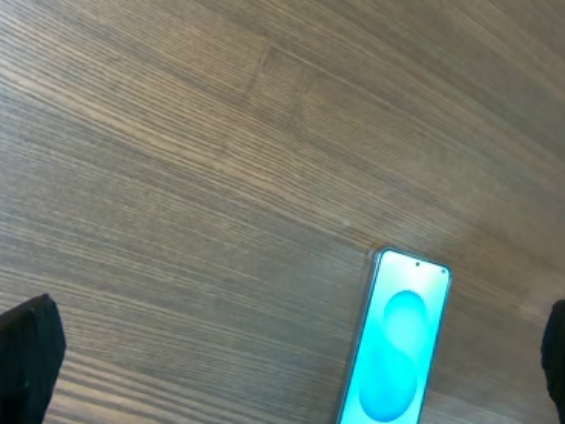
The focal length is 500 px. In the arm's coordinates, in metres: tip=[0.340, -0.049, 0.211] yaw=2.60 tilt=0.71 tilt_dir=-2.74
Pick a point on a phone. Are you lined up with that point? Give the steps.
Phone: pixel (387, 380)
Going straight down, the gripper lands at: (139, 238)
Gap right in the image ≈ 0.175 m
Gap up in the image ≈ -0.107 m
Image right, in the arm's axes = (cos(yaw), sin(yaw)) = (cos(2.60), sin(2.60)) = (-0.857, 0.516)
Image up, in the arm's axes = (-sin(yaw), cos(yaw)) = (-0.516, -0.857)
Move = gap right * image right + gap up * image up = 0.175 * (-0.857, 0.516) + (-0.107) * (-0.516, -0.857) = (-0.095, 0.182) m
New position = tip + move = (0.340, -0.049) + (-0.095, 0.182) = (0.245, 0.133) m
Distance to move = sqrt((-0.095)^2 + 0.182^2) = 0.205 m
Lined up (within 0.02 m)? 0.205 >= 0.02, so no
